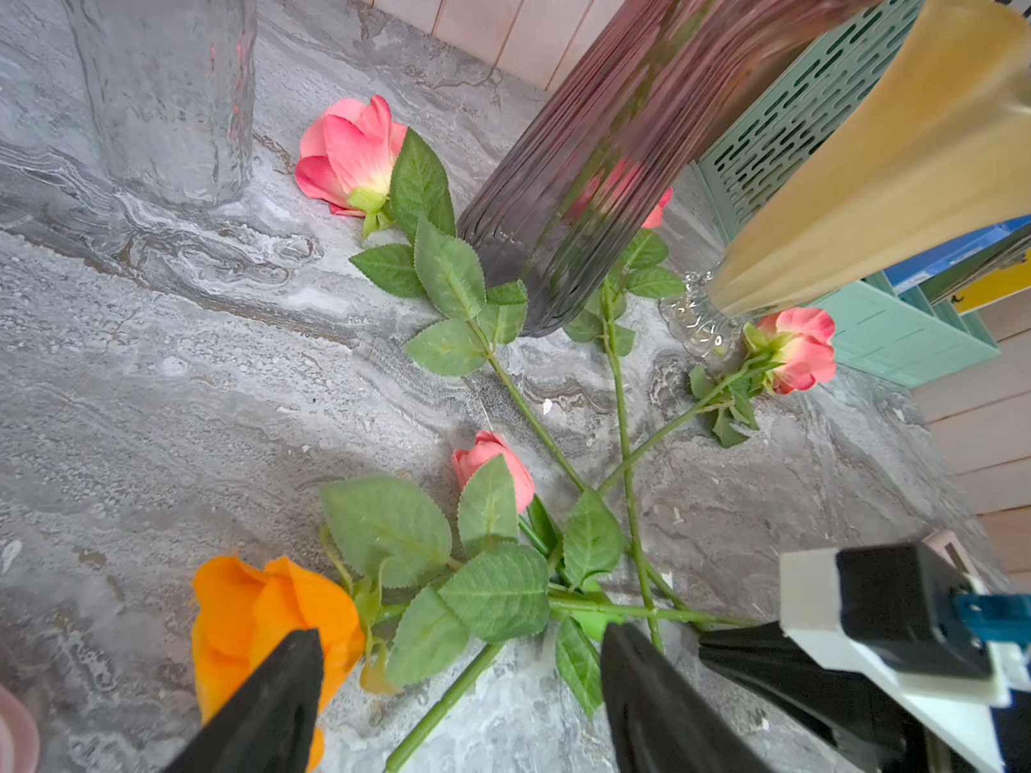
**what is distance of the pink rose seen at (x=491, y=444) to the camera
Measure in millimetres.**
The pink rose seen at (x=491, y=444) sits about 225mm away.

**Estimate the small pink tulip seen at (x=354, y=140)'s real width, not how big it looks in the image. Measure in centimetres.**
5.4cm or so.

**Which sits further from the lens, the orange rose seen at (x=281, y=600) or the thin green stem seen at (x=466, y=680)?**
It's the thin green stem.

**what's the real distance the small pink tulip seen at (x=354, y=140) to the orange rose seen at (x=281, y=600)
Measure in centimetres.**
Looks like 22.9cm.

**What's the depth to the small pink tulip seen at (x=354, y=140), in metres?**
0.251m from the camera.

